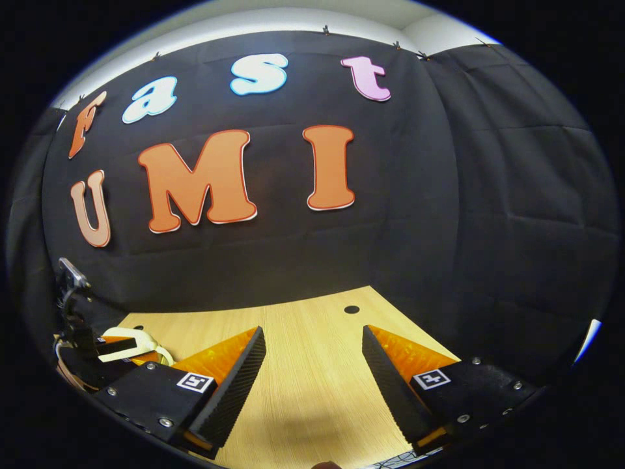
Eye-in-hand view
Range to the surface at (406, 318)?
22.5 in
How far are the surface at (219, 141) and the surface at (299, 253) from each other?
18.7 in
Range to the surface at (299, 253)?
27.0 in
